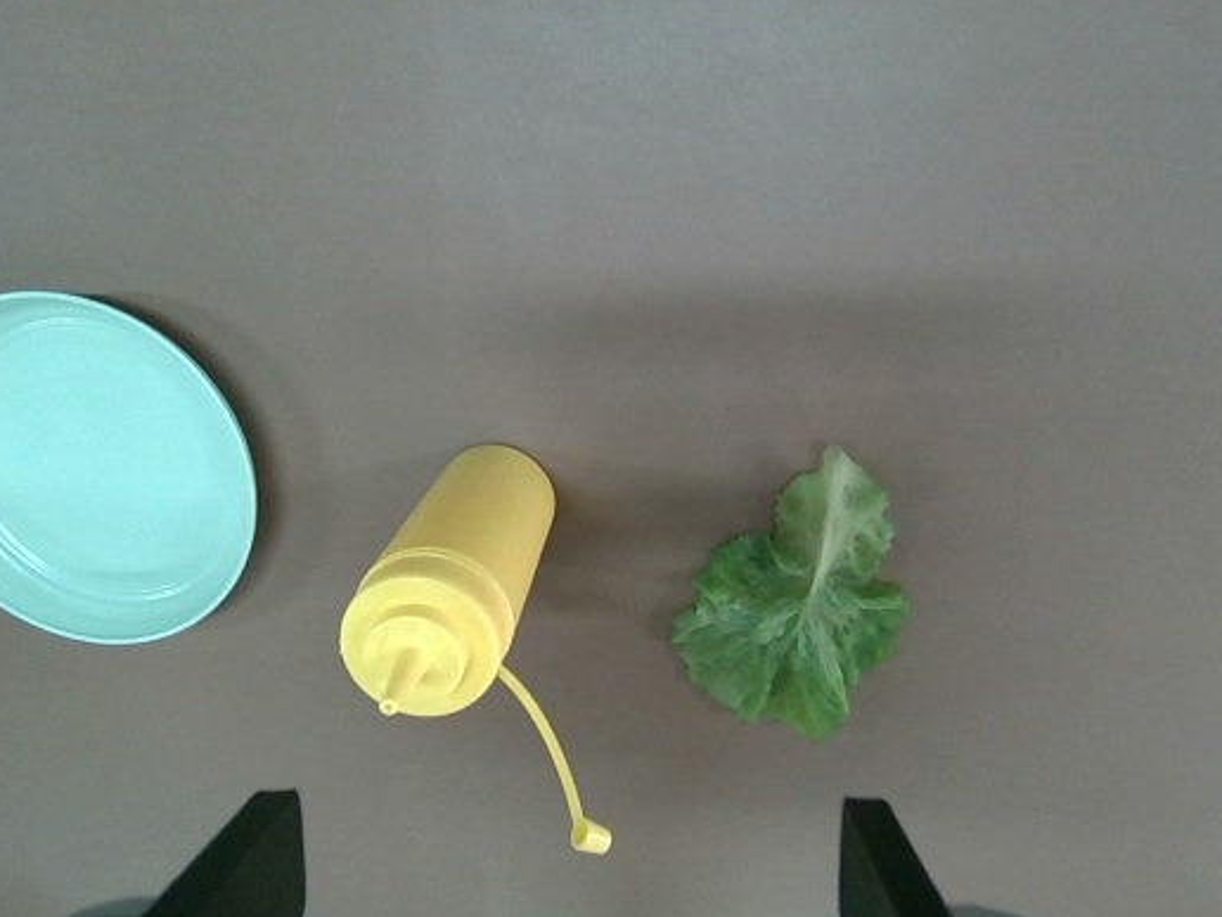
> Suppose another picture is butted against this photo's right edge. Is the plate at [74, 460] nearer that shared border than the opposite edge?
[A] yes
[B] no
B
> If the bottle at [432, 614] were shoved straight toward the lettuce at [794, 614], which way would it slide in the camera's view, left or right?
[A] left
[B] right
B
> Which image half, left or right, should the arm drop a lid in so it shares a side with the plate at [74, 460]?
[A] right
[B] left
B
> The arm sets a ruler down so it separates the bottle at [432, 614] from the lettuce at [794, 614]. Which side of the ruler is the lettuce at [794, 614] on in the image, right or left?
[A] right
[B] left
A
